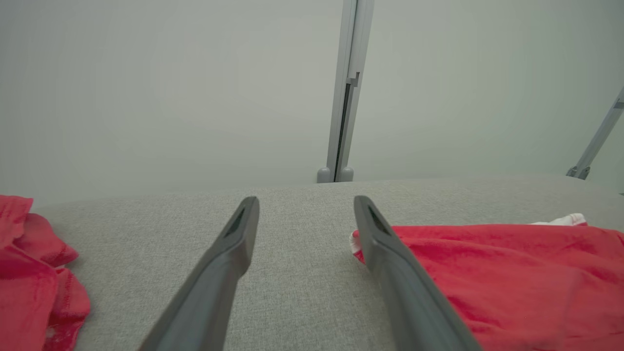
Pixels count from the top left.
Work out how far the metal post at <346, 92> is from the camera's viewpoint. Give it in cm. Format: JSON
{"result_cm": 64.0}
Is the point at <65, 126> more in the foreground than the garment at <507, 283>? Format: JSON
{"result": false}
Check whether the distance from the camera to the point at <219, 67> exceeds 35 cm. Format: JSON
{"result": true}
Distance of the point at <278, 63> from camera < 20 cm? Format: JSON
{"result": false}
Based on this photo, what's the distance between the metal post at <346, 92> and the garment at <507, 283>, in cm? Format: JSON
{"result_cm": 55.8}
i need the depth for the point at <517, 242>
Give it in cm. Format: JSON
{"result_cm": 24.4}
